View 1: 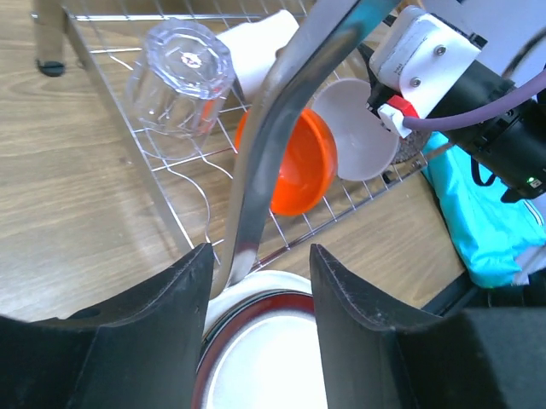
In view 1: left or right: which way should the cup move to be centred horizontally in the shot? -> Right
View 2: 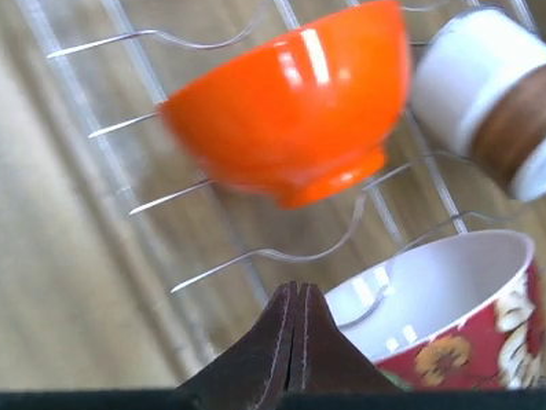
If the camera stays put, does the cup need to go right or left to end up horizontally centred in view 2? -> Left
